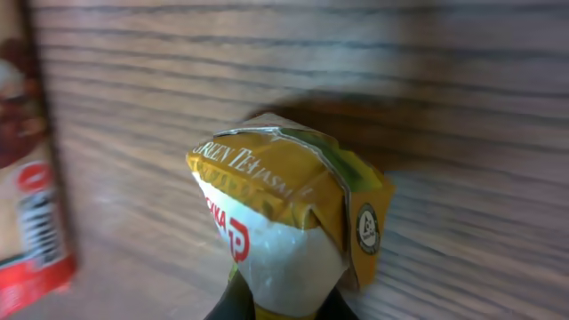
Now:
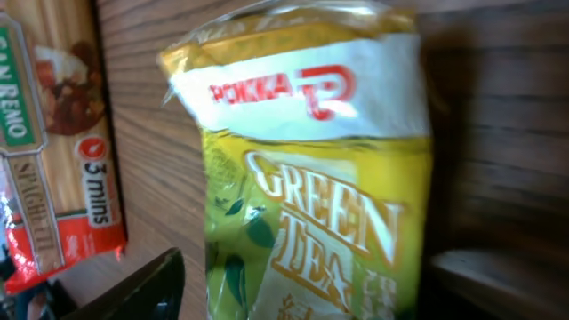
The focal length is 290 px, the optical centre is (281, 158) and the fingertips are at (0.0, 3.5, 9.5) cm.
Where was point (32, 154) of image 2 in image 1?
out of view
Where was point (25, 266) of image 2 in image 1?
out of view
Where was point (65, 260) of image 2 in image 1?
[2, 314]
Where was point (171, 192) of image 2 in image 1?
[165, 224]
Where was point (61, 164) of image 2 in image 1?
out of view
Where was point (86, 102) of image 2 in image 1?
[21, 121]
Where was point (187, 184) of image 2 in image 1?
[192, 219]
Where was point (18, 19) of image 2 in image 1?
out of view
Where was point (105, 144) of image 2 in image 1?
[50, 169]
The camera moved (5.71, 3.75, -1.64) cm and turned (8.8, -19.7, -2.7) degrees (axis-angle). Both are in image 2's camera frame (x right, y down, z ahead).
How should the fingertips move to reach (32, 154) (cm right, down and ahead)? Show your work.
Same point in image 1: out of view, so can't triangulate
Estimated depth ≈ 17.6 cm
Right of the camera ≈ -15.4 cm
Down from the camera ≈ -0.3 cm
Offset = (right, down, depth) - fingertips = (-15.4, -0.3, 17.6) - (0.0, 3.5, 9.5) = (-15.4, -3.8, 8.1) cm
If I closed now, would that point be between the fingertips? no
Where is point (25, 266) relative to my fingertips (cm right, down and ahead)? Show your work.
Same point in image 1: out of view, so can't triangulate
Estimated depth ≈ 20.4 cm
Right of the camera ≈ -18.3 cm
Down from the camera ≈ 7.7 cm
Offset = (right, down, depth) - fingertips = (-18.3, 7.7, 20.4) - (0.0, 3.5, 9.5) = (-18.3, 4.2, 10.9) cm
If I closed now, would that point be between the fingertips? no
